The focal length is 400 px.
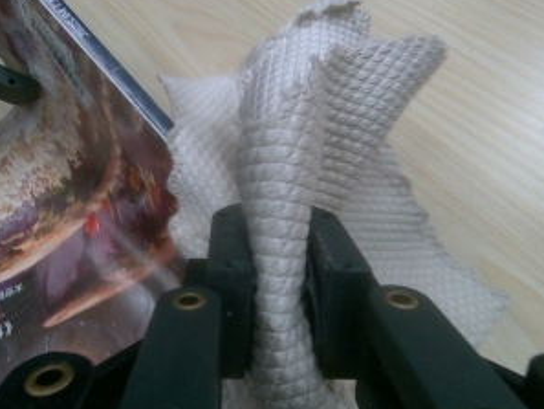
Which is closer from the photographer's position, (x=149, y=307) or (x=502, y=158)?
(x=149, y=307)

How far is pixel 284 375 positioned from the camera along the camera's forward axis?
79mm

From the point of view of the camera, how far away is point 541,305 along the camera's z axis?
17.8cm

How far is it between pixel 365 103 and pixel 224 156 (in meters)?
0.040

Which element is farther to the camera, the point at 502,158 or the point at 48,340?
the point at 502,158

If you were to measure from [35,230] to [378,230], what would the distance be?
0.161 metres

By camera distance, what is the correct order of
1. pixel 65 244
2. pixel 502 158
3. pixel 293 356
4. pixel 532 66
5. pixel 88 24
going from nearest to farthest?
pixel 293 356, pixel 65 244, pixel 502 158, pixel 532 66, pixel 88 24

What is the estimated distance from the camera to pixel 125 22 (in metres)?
0.285

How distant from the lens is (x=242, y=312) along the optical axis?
0.248 ft

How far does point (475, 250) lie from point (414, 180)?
4.3cm

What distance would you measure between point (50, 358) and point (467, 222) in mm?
189

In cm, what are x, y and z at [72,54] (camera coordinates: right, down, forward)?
(-7.7, -5.8, 14.7)

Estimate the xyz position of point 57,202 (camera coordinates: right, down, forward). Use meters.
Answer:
(-0.111, -0.001, 0.196)

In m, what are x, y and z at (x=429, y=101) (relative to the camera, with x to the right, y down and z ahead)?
(0.090, -0.059, 0.239)

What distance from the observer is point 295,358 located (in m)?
0.079

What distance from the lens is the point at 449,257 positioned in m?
0.180

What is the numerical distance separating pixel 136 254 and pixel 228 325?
0.119 m

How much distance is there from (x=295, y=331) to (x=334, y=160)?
5.8cm

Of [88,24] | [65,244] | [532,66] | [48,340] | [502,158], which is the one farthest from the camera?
[88,24]

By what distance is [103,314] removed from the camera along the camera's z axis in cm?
16.7

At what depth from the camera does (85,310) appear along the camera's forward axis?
0.167m

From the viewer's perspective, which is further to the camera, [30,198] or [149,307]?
[30,198]

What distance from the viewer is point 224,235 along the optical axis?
0.284 feet
